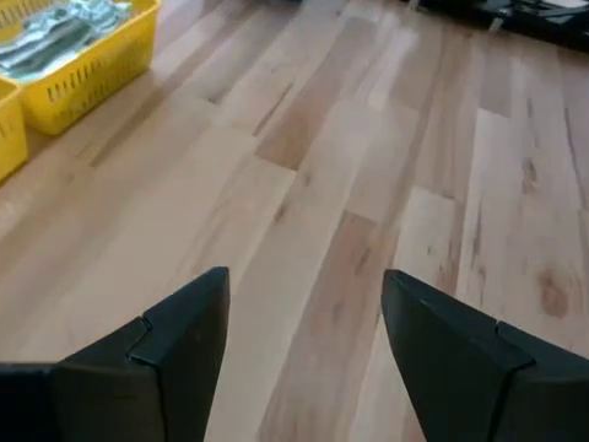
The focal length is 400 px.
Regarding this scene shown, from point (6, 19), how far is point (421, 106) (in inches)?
14.67

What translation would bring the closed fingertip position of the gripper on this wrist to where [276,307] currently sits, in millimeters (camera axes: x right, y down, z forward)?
(-15, 32, 129)

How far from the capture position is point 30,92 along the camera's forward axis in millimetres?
249

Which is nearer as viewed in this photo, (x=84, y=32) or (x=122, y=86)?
(x=84, y=32)

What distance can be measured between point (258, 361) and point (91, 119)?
0.236 metres

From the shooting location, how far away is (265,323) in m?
0.230

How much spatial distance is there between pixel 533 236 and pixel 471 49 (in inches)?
10.97

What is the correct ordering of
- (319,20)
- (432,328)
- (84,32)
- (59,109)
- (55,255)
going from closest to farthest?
(432,328), (55,255), (59,109), (84,32), (319,20)

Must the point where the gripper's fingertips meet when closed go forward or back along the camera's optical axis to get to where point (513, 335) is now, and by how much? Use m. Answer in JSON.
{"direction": "back", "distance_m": 0.039}

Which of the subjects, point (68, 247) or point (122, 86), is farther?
point (122, 86)

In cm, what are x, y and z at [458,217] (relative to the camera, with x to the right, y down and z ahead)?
(12.4, -0.2, 30.8)

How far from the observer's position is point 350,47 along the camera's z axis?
1.459ft

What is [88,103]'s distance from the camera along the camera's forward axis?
31.0 centimetres

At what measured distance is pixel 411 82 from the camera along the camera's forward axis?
0.418 metres

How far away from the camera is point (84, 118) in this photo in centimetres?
31.3

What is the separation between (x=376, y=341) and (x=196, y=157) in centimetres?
18.6

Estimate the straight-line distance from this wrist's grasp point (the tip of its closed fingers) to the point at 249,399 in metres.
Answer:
0.121

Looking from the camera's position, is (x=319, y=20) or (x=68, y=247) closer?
(x=68, y=247)

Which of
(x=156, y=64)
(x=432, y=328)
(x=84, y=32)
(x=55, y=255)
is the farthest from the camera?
(x=156, y=64)

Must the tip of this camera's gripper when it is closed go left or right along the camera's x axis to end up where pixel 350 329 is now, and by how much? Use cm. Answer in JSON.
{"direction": "right", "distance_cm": 2.9}

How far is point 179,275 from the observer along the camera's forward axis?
0.241 metres

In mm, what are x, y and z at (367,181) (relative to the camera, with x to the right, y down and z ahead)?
(57, -31, 318)

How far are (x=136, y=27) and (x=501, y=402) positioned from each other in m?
0.355

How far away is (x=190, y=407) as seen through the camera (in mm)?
72

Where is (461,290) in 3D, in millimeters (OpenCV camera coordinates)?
(110, 46, 267)

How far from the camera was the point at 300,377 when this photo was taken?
0.703ft

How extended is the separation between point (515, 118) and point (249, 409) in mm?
375
